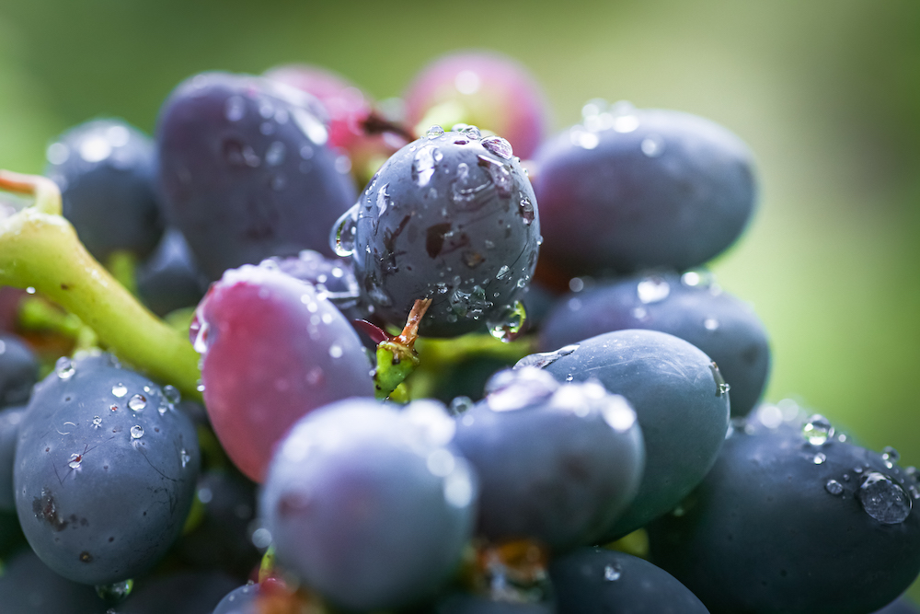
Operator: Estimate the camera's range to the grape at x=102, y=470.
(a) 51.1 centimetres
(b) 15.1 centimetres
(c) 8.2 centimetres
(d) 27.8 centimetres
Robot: c
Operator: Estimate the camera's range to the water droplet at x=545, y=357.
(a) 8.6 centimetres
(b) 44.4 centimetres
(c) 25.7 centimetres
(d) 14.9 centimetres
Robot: a
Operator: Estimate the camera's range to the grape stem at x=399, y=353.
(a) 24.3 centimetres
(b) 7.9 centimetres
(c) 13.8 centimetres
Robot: b
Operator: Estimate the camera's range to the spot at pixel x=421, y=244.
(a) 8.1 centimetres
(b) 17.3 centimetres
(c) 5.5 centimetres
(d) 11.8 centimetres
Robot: a
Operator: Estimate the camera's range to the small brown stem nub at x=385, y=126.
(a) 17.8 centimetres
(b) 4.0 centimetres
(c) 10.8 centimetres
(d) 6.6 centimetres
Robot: c
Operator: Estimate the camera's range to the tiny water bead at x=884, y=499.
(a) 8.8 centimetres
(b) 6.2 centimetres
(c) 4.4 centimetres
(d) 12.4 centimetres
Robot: a
